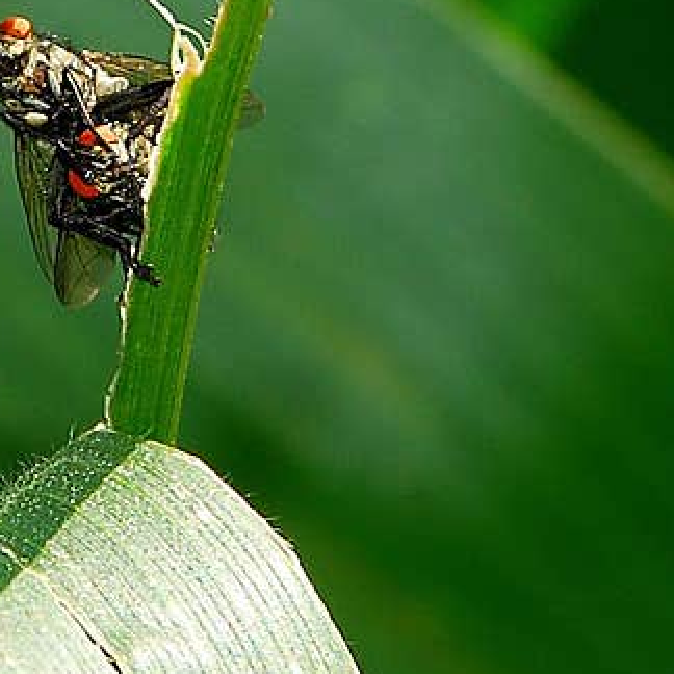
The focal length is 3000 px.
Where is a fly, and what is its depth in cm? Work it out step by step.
Location: (80, 148)
Edges: (23, 17), (100, 290)
Apparent size = sqrt((100 - 23)^2 + (290 - 17)^2) = 284 px
Physical size ≈ 1.0 cm
Distance from the camera = focal length * physical size / apparent size = 3000 * 1.0 / 284 = 10.6 cm
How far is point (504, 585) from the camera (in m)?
0.117
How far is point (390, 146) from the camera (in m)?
0.118
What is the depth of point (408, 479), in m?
0.117
